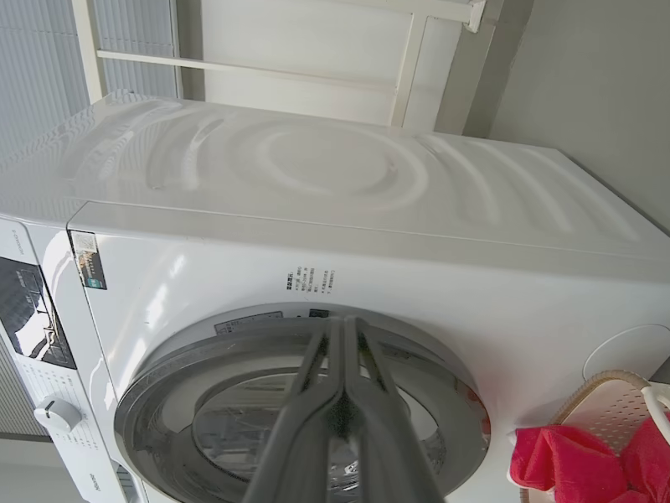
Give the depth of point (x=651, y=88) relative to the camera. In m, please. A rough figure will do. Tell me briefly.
Approximately 0.59 meters.
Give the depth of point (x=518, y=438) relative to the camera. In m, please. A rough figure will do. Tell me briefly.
Approximately 0.52 meters.
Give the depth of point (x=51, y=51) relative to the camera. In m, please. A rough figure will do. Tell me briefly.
Approximately 1.11 meters.
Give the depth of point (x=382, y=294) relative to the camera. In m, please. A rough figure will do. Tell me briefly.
Approximately 0.43 meters.
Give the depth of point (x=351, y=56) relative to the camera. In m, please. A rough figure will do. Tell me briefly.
Approximately 1.19 meters.
